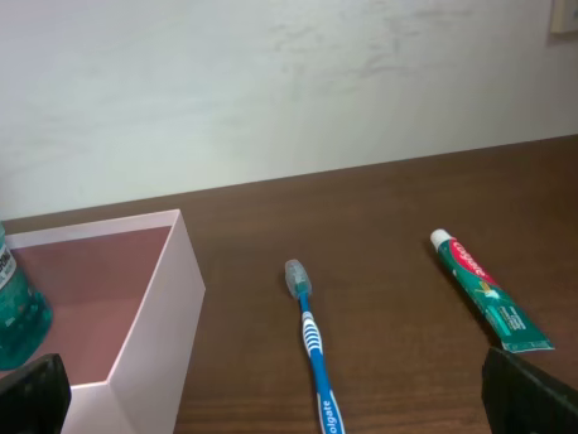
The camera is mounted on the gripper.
Annotating this image, I draw a line starting at the toothpaste tube and ending at the gripper. Does it head left or right?
(A) right
(B) left
(B) left
If the camera were level and pointing due north, would the toothpaste tube be toward the east or west?
(A) east
(B) west
(A) east
